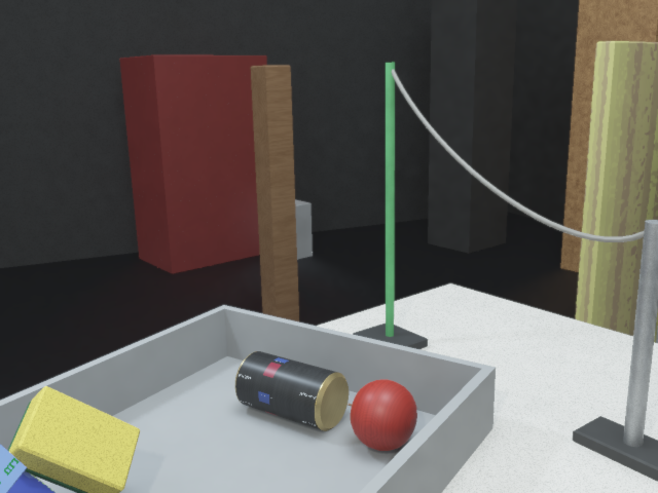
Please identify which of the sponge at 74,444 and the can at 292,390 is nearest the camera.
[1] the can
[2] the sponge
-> 2
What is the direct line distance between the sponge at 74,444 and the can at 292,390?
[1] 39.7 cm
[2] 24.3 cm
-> 2
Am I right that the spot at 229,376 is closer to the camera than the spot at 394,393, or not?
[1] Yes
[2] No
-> 2
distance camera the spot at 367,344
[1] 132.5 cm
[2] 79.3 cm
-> 2
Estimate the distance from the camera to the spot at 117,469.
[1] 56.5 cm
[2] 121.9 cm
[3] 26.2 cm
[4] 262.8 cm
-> 1
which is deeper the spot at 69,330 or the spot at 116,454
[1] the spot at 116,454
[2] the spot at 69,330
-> 2
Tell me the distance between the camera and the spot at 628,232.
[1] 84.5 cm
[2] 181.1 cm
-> 2
